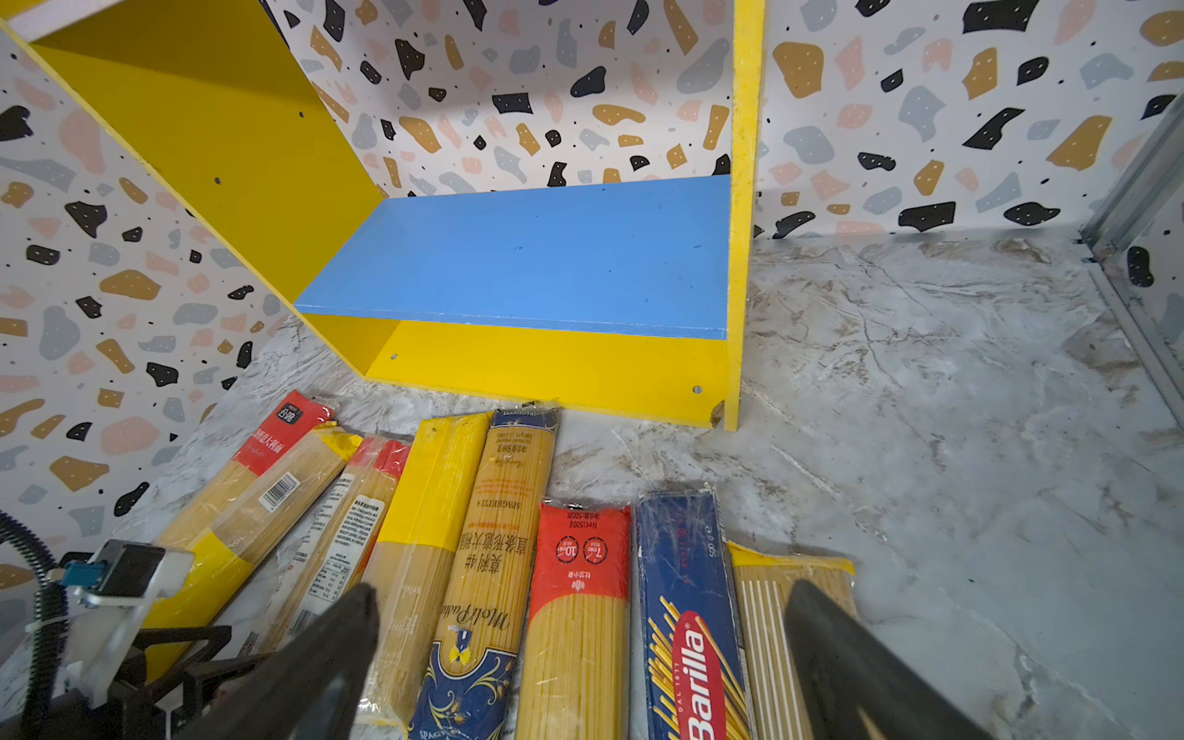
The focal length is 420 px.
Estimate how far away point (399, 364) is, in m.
0.588
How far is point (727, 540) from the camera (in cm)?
35.9
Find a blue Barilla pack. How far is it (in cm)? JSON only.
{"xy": [697, 697], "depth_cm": 26.9}
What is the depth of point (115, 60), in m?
0.342
